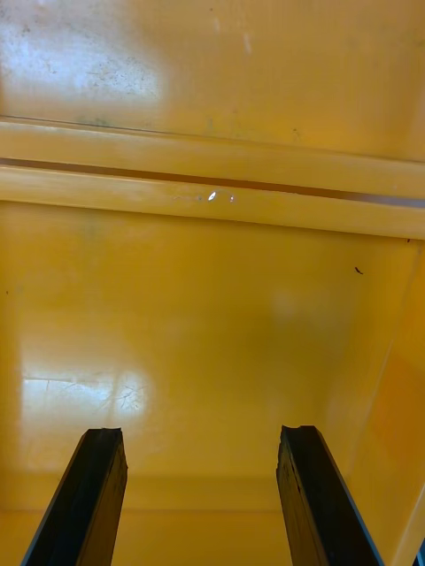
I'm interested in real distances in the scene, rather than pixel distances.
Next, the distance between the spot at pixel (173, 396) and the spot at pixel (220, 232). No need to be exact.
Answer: Around 0.13 meters.
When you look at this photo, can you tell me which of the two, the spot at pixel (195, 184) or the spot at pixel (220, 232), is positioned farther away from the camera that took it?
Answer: The spot at pixel (220, 232) is more distant.
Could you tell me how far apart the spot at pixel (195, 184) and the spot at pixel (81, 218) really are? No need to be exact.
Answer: It comes to 0.10 meters.
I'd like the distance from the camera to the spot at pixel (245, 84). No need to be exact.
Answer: It's about 0.20 meters away.
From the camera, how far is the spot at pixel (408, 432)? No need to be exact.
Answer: 0.25 meters from the camera.
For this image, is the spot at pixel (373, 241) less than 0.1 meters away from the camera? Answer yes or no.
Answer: no
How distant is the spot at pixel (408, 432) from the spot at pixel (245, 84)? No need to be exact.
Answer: Estimated: 0.26 meters.
